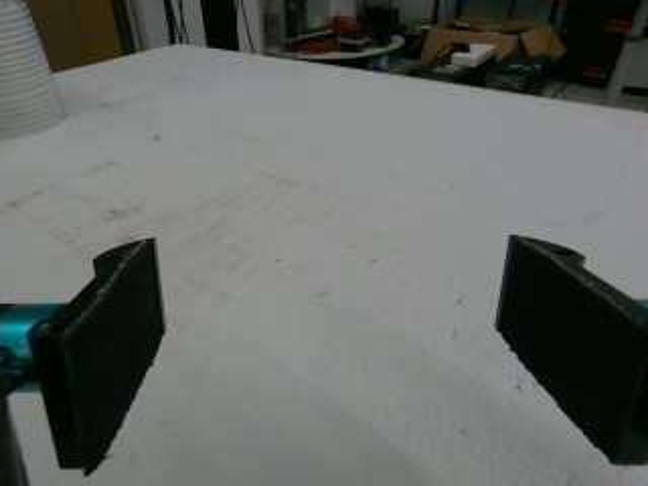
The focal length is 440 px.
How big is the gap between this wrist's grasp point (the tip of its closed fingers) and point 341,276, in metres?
0.085

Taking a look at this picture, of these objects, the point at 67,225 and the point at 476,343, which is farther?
the point at 67,225

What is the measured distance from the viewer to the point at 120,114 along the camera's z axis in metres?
0.384

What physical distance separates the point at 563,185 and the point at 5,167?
0.370 metres

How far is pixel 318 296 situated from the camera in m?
0.186

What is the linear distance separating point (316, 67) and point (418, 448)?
443mm

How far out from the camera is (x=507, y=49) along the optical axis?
1.720 m

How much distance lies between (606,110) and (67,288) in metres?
0.394

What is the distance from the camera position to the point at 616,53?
7.118 feet

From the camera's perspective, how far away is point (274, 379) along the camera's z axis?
15.2 centimetres

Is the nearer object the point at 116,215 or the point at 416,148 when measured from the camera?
the point at 116,215

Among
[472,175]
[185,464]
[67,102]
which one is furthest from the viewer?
[67,102]

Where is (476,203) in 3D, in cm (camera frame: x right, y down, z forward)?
(8.2, -2.1, 24.6)

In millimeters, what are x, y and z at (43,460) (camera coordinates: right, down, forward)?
(-85, 66, 125)

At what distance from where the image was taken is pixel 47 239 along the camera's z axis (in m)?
0.221

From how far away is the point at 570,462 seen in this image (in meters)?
0.131

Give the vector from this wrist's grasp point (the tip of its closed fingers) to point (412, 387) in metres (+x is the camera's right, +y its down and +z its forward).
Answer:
(0.031, 0.040, 0.038)

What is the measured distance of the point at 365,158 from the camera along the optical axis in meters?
0.295

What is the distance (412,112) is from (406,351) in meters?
0.252

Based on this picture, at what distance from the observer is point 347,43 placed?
2.210 meters

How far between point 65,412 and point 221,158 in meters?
0.257

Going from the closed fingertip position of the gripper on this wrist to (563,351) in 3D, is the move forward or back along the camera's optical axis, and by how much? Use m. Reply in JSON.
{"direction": "back", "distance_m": 0.029}

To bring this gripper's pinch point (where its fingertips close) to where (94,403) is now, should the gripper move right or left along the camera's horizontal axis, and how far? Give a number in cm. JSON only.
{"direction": "left", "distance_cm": 3.3}

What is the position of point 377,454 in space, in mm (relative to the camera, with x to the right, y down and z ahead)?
(16, 63, 131)

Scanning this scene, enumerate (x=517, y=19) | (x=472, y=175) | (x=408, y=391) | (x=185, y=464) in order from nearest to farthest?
(x=185, y=464), (x=408, y=391), (x=472, y=175), (x=517, y=19)

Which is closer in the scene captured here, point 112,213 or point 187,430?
point 187,430

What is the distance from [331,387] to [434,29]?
2.135m
